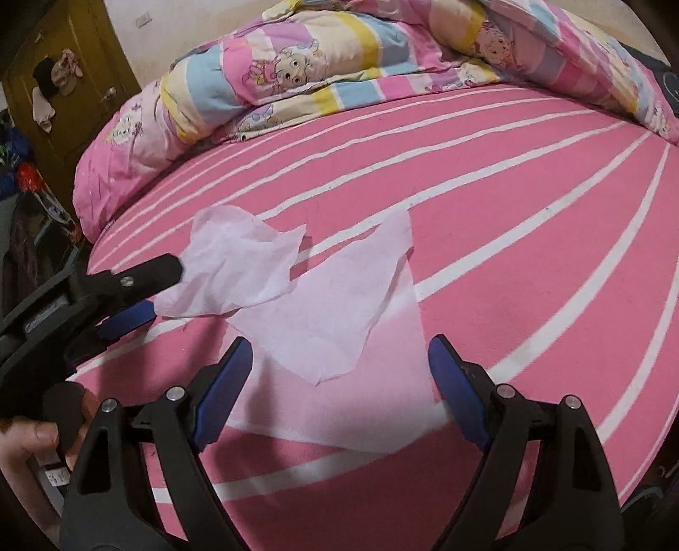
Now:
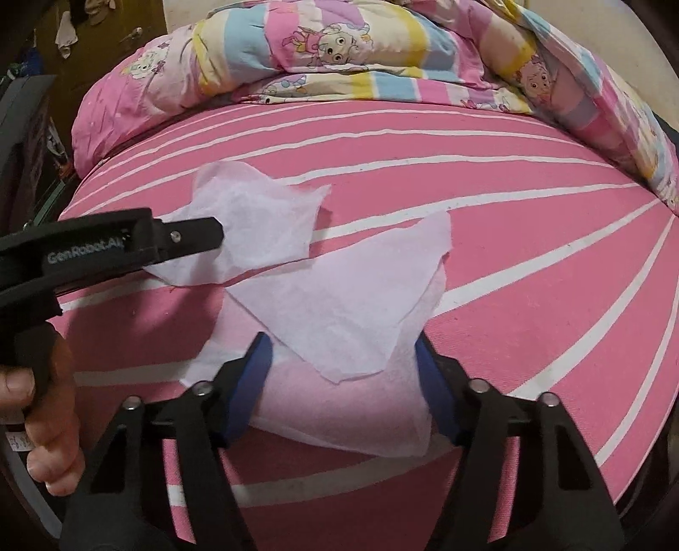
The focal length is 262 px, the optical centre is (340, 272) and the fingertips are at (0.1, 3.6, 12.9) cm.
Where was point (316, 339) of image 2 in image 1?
[296, 349]
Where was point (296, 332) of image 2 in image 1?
[279, 346]
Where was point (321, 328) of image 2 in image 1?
[299, 339]
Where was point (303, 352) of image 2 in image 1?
[286, 362]
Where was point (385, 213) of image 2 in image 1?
[351, 225]
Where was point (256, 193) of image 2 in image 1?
[242, 231]
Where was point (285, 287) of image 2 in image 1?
[270, 309]
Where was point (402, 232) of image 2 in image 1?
[361, 242]
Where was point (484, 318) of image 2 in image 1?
[452, 304]
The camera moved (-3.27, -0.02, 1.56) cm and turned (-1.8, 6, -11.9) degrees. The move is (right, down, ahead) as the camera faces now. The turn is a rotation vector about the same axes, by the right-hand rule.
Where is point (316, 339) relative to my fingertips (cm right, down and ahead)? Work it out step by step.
In image 1: (296, 349)
Lens distortion: small
Corrected for the turn = (296, 349) rotated by (1.8, -6, 11.9) degrees = (253, 328)
Disparity in x = 253 − 316 = -63 px
Pixels from centre = 253 − 340 = -87 px
Depth = (focal length × move right − pixels from centre × move ahead) ÷ disparity = (262 × (-3.27) − (-87) × 1.56) ÷ (-63) = (-856.74 − (-135.72)) ÷ (-63) = -721.02 ÷ (-63) = 11.4 cm
Right of the camera = (x − centre x) × depth ÷ focal length = (316 − 340) × 11.4 ÷ 262 = -1.0 cm
Down from the camera = (y − centre y) × depth ÷ focal length = (339 − 272) × 11.4 ÷ 262 = 2.9 cm
Offset = (right, down, depth) − fingertips = (-1.0, 2.9, 11.4) − (0.1, 3.6, 12.9) = (-1.1, -0.7, -1.5) cm
Would the fingertips close on that exact spot? yes
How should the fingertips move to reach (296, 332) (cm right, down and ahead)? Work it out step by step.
In image 1: (279, 346)
Lens distortion: small
Corrected for the turn = (279, 346) rotated by (1.8, -6, 11.9) degrees = (236, 322)
Disparity in x = 236 − 296 = -60 px
Pixels from centre = 236 − 340 = -104 px
Depth = (focal length × move right − pixels from centre × move ahead) ÷ disparity = (262 × (-3.27) − (-104) × 1.56) ÷ (-60) = (-856.74 − (-162.24)) ÷ (-60) = -694.5 ÷ (-60) = 11.6 cm
Right of the camera ≈ -2.0 cm
Down from the camera ≈ 2.8 cm
Offset = (right, down, depth) − fingertips = (-2.0, 2.8, 11.6) − (0.1, 3.6, 12.9) = (-2.1, -0.8, -1.3) cm
Would the fingertips close on that exact spot? maybe
